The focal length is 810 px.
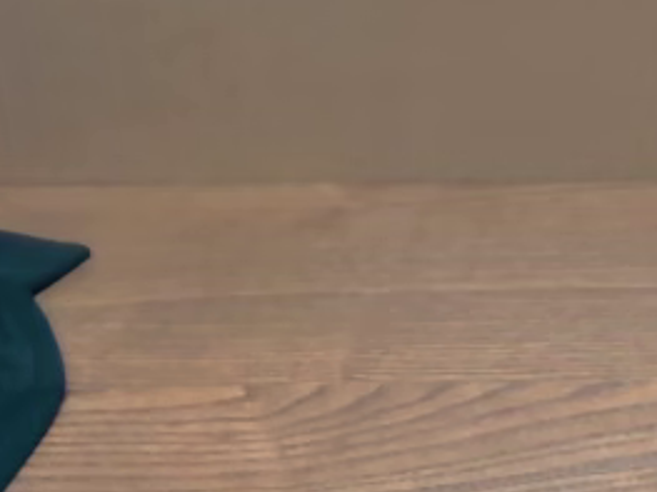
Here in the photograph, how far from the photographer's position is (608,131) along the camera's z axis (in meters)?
0.581

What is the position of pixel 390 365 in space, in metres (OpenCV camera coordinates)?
(0.033, 0.061, 0.413)

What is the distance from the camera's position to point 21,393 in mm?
409

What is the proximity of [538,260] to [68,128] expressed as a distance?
351mm

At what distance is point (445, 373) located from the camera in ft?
1.321

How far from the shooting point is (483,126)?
590 mm

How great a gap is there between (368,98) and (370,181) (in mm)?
66

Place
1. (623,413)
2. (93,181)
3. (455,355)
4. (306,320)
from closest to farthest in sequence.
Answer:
1. (623,413)
2. (455,355)
3. (306,320)
4. (93,181)

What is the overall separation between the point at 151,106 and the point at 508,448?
0.380m

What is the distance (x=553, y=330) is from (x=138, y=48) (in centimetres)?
34.5

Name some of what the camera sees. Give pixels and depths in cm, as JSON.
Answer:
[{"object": "plain cardboard wall", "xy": [418, 6], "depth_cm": 55.0}]

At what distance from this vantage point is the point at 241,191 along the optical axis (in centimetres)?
62.3

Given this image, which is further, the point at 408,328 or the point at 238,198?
the point at 238,198

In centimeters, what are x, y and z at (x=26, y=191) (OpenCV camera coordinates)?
(-21.7, -3.9, 64.5)

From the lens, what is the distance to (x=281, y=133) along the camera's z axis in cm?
61.0

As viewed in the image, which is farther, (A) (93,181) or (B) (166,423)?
(A) (93,181)

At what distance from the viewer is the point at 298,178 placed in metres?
0.629

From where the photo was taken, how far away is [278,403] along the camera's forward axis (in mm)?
394
